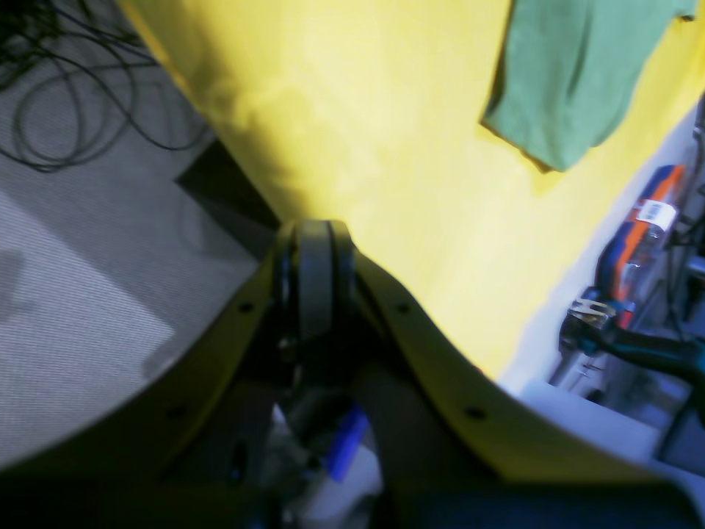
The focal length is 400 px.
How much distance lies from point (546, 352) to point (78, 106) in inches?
33.98

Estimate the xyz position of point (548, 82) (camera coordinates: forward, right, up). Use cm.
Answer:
(29.1, 13.5, 12.6)

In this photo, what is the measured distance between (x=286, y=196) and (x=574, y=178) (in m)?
0.33

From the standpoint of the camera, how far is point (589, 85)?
13.24 inches

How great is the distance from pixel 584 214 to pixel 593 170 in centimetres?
5.4

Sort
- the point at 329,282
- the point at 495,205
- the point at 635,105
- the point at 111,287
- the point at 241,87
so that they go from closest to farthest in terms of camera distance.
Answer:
1. the point at 329,282
2. the point at 241,87
3. the point at 495,205
4. the point at 635,105
5. the point at 111,287

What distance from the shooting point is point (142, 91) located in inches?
29.35

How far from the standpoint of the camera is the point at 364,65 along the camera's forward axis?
7.11 inches

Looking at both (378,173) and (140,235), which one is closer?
(378,173)

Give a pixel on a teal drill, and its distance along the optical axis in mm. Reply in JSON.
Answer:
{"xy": [693, 366], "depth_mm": 499}

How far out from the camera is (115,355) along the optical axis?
2.843ft

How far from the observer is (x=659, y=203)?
1.896 ft

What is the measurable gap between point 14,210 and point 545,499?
88.2 cm

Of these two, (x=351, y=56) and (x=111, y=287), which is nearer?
(x=351, y=56)

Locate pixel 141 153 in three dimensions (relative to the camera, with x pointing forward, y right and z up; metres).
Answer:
(0.778, -0.426, 0.225)

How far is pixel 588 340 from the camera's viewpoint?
0.55m

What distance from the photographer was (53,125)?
26.15 inches

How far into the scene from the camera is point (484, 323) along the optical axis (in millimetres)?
380
